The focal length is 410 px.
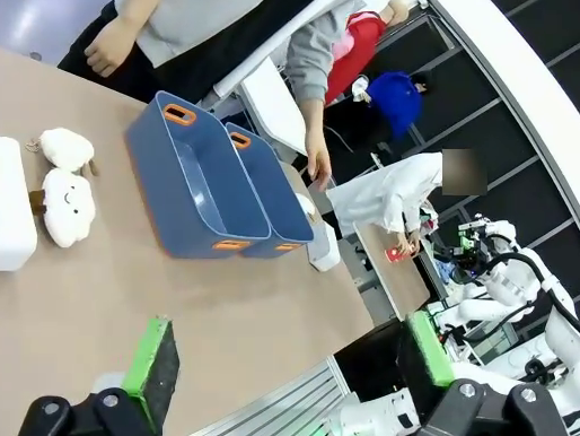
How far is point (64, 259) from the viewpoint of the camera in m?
0.43

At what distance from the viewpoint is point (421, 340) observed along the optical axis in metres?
0.12

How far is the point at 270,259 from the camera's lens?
2.881 feet

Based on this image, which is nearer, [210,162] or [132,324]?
[132,324]

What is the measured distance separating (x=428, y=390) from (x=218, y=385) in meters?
0.49

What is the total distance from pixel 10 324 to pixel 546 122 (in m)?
4.84

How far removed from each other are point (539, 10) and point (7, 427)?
17.733ft

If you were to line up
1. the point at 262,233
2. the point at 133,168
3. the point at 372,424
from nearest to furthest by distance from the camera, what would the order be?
the point at 133,168 → the point at 262,233 → the point at 372,424

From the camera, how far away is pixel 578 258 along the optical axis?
372.9cm

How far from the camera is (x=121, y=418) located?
0.09 metres

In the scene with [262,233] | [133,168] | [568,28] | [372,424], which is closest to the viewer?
[133,168]

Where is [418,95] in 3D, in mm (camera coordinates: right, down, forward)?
(1040, -994, 3116)

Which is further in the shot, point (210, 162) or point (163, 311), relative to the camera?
point (210, 162)

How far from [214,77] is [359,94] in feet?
7.82

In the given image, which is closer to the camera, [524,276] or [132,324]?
[132,324]

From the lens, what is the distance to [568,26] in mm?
3578

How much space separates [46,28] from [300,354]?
7.571 ft

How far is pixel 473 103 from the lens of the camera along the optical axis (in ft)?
14.52

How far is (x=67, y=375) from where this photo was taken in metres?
0.36

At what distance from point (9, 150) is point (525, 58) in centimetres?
499.4

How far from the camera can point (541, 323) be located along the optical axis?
376.8 cm

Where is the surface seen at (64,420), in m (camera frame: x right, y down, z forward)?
(-0.057, 0.051, 0.084)

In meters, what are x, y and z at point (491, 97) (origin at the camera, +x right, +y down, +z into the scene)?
(2.382, -1.419, 4.299)
